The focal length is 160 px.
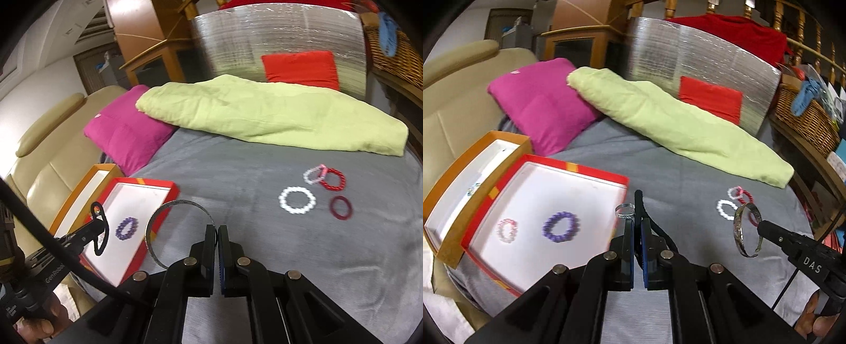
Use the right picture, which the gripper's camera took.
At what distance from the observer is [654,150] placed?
0.477 meters

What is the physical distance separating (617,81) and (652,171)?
309mm

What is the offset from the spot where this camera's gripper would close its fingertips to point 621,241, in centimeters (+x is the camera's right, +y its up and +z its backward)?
(-0.8, -0.3, 3.2)

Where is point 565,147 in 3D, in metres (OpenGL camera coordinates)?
(-0.191, 0.094, -0.415)

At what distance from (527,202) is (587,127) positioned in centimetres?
31.6

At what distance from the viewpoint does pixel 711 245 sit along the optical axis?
0.268 metres

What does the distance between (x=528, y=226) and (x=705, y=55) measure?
3.724ft

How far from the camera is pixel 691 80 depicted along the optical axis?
2.632ft

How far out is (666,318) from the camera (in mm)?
168

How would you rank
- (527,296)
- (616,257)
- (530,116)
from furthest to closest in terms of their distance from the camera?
(530,116), (616,257), (527,296)

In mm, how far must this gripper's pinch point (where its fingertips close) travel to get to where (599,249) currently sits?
134

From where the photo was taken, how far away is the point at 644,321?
163 mm

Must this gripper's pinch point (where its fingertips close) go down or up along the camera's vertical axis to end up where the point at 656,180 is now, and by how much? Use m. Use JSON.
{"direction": "up", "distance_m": 0.037}

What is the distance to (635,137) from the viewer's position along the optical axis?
0.508m

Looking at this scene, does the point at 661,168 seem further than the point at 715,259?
Yes

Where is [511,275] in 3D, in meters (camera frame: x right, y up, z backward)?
(-0.194, -0.147, -0.168)

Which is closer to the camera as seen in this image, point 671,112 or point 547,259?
point 547,259

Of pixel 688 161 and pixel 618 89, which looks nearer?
pixel 618 89

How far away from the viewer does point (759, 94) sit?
2.302ft

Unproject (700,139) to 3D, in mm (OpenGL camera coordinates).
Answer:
(202, 127, -454)

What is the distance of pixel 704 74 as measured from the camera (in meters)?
0.772

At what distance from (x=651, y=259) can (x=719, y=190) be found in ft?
1.261

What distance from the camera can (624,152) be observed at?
0.439 metres

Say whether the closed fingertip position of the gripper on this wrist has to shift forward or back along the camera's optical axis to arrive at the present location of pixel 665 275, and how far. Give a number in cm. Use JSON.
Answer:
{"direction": "back", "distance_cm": 6.0}

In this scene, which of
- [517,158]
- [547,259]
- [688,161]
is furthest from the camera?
[688,161]

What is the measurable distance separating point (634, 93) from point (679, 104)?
274 millimetres

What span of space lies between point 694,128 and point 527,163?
477mm
